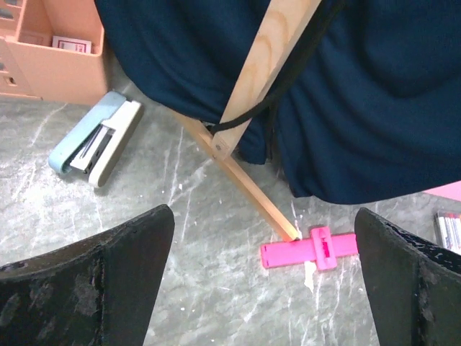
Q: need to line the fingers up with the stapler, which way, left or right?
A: left
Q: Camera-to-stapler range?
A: 310 mm
